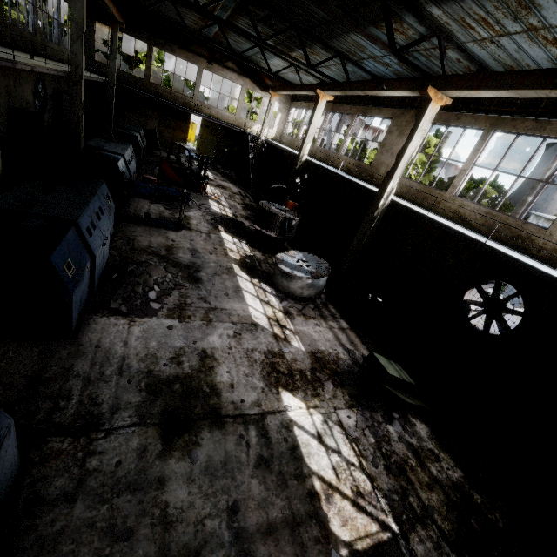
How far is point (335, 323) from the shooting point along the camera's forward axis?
31.0 feet

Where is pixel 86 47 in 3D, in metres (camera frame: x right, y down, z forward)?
(-15.14, -18.23, 21.97)

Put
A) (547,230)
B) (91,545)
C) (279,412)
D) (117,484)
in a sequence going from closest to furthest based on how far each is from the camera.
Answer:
(91,545) → (117,484) → (279,412) → (547,230)

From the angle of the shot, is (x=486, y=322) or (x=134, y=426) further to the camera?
(x=486, y=322)

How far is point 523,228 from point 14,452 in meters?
13.5

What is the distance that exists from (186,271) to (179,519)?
21.9 feet

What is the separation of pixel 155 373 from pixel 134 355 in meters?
0.63

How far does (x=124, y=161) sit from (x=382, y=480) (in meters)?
14.3

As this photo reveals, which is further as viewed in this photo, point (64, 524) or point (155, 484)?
point (155, 484)

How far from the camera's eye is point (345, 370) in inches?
295

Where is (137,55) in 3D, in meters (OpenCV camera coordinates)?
(-14.34, -22.78, 28.42)

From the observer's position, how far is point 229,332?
725cm

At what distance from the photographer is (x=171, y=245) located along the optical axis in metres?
10.3

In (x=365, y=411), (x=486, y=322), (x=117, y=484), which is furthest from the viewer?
(x=486, y=322)

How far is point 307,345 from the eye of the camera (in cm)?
788

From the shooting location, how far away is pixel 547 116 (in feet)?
30.0

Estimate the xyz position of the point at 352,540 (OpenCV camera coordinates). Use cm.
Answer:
(110, 392, 417)

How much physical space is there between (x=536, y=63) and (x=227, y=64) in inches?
951

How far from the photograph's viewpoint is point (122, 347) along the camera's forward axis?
5754 mm

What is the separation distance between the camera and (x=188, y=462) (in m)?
4.34

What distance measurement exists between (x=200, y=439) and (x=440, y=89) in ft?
40.5

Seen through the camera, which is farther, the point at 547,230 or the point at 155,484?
the point at 547,230

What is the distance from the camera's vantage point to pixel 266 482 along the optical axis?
4.46 m
